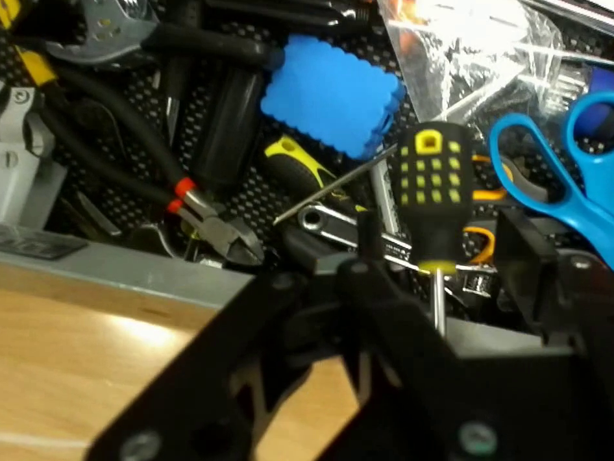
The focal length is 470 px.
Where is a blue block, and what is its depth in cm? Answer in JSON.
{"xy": [333, 94], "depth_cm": 24.5}
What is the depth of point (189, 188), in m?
0.258
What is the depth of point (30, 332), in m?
0.194
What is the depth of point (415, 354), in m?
0.088
